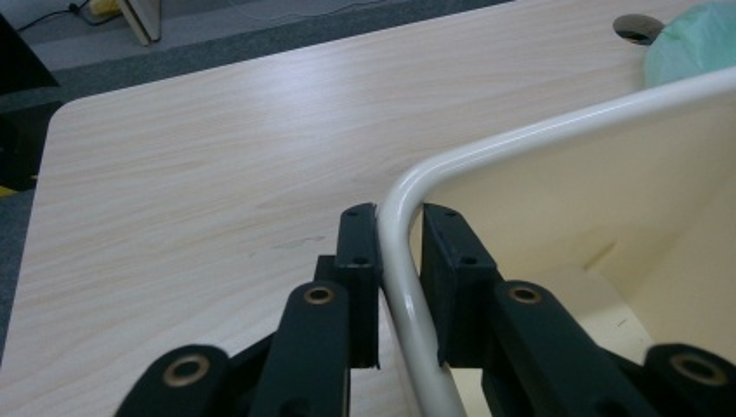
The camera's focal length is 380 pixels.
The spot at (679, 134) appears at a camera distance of 12 centimeters.
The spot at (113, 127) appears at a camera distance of 32 centimeters.
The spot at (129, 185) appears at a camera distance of 29 centimeters.
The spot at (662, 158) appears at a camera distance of 14 centimeters.
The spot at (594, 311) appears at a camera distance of 22 centimeters.
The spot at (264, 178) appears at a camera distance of 29 centimeters.
